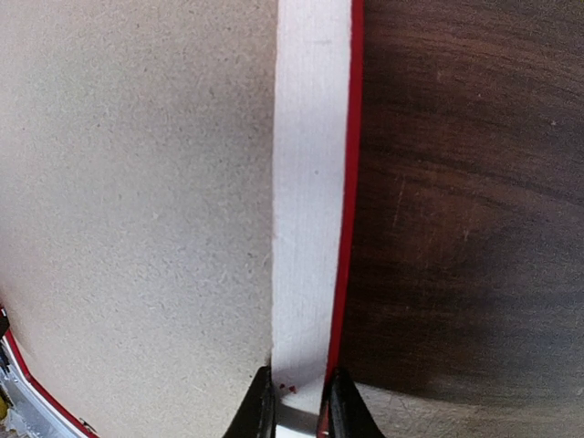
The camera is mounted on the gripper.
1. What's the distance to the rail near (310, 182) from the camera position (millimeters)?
The camera sees the rail near (310, 182) at a depth of 65 millimeters.
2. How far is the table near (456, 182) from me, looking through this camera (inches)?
From the lens, the table near (456, 182) is about 2.7 inches away.
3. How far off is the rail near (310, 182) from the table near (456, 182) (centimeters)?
The vector from the table near (456, 182) to the rail near (310, 182) has a length of 3.7 centimeters.
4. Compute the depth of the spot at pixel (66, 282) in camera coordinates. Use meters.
Measured from the camera, the spot at pixel (66, 282) is 0.126 meters away.
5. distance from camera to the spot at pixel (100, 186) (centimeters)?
The spot at pixel (100, 186) sits 10.1 centimeters from the camera.
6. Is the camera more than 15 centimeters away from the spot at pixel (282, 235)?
No.
